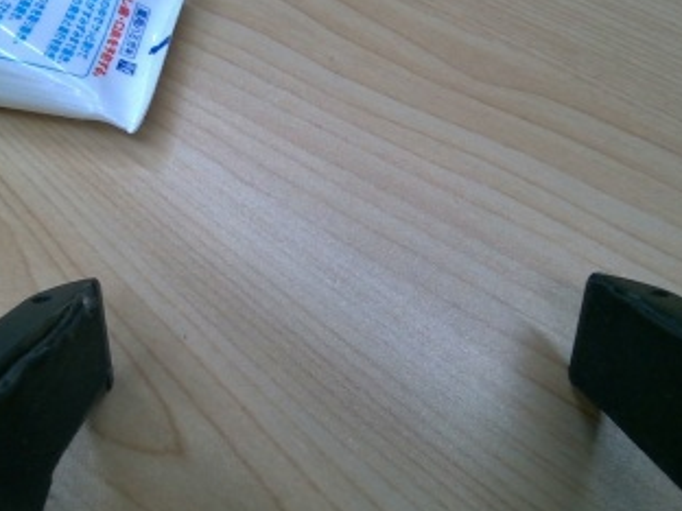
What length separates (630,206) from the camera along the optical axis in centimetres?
12.6

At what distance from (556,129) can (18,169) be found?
0.144 meters

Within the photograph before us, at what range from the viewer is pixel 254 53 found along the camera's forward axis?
139 mm

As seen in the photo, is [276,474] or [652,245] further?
[652,245]

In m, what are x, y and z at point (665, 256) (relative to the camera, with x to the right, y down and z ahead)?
(0.078, 0.000, 0.121)

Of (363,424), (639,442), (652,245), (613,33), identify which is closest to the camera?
(639,442)

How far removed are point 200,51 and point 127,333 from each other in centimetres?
8.7

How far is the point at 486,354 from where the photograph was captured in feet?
0.352

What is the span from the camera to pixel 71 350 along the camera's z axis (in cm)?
6.7

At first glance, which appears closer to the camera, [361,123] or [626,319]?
[626,319]

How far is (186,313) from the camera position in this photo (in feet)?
0.341

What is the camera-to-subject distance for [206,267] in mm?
109

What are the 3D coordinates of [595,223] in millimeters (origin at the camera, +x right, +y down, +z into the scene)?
(63, -8, 123)

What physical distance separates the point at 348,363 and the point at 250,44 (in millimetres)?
99

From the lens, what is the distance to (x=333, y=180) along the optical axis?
12.2cm

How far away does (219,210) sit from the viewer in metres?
0.116

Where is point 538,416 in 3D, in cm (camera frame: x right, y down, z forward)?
(4.1, 3.4, 10.3)

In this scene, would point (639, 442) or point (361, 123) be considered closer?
point (639, 442)

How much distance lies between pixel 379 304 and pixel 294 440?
0.035 m

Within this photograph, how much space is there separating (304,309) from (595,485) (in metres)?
0.068

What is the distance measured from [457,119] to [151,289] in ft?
0.303

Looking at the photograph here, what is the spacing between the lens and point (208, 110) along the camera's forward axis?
5.08 inches

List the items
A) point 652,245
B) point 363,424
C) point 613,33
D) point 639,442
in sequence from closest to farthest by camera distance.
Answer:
point 639,442, point 363,424, point 652,245, point 613,33
